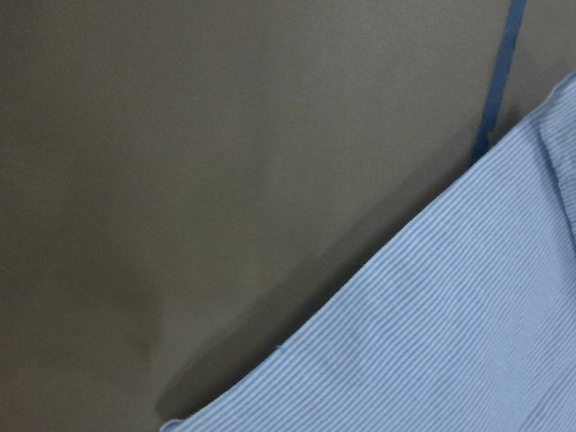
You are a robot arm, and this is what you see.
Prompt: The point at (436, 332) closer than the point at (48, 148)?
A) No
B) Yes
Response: A

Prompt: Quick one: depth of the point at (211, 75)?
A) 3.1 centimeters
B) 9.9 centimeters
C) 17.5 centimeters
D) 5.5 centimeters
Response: C

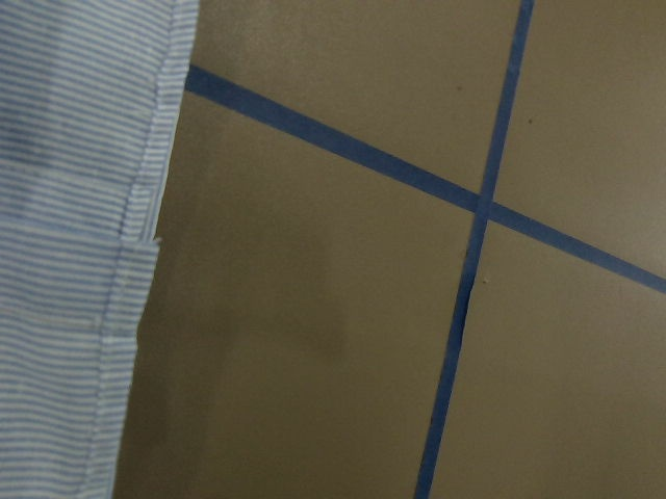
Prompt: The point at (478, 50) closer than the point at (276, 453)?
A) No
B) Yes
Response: A

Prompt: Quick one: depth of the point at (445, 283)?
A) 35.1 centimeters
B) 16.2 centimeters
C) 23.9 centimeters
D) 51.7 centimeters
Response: C

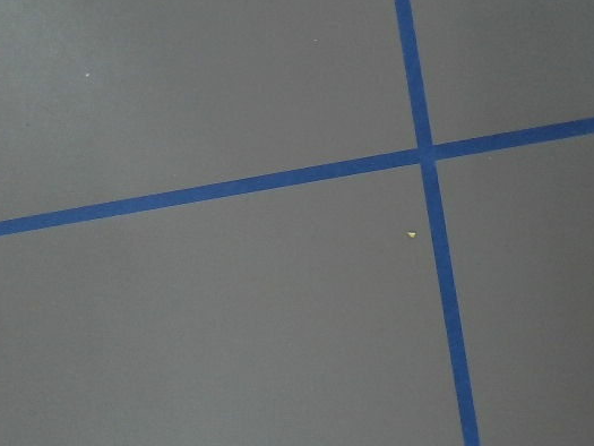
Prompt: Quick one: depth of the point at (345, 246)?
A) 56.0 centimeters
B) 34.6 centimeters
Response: B

